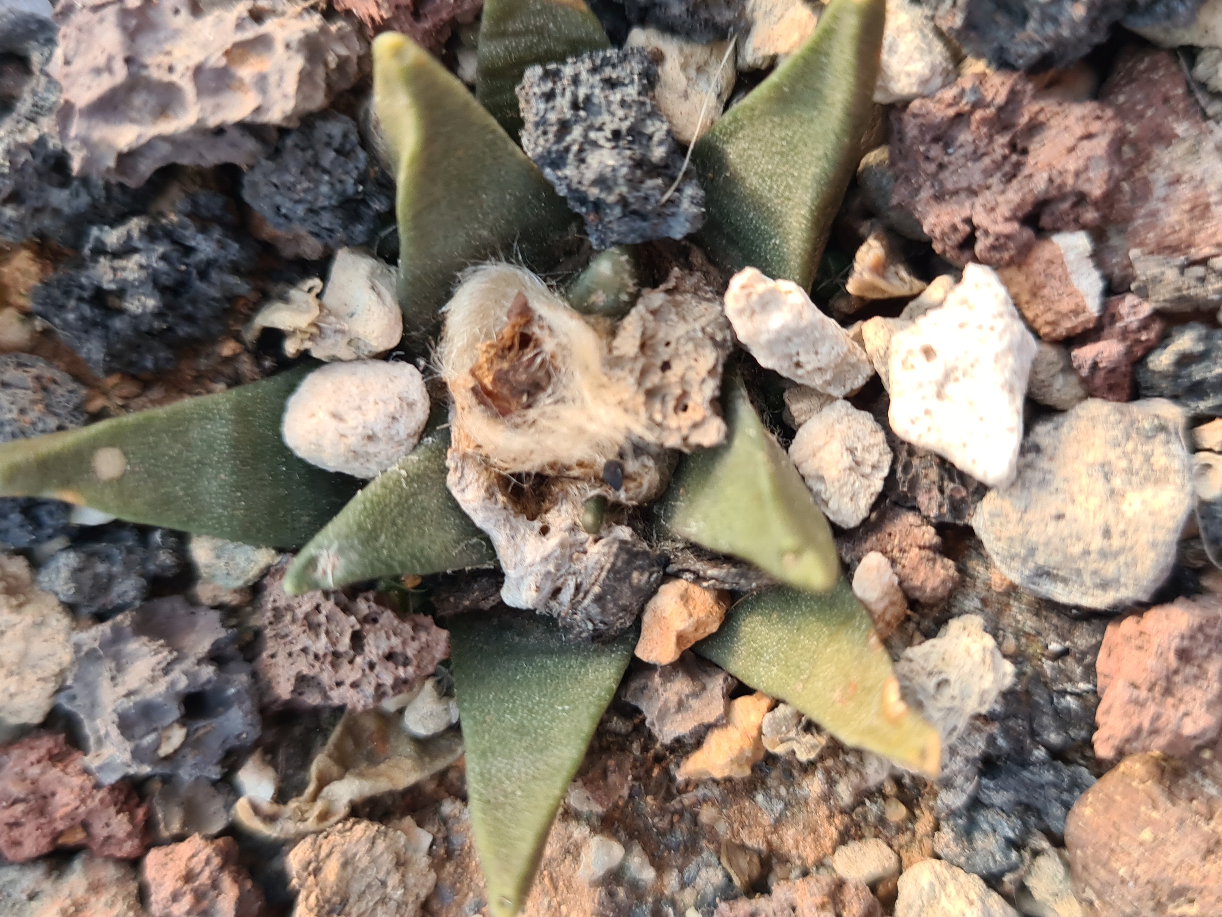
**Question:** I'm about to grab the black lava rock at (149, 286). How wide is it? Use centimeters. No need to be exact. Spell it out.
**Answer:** One centimetre

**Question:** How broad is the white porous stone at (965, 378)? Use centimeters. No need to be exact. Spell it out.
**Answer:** One centimetre

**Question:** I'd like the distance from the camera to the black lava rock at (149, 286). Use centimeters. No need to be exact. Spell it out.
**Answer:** Eight centimetres

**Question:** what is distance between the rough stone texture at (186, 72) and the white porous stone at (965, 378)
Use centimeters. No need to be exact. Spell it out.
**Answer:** Five centimetres

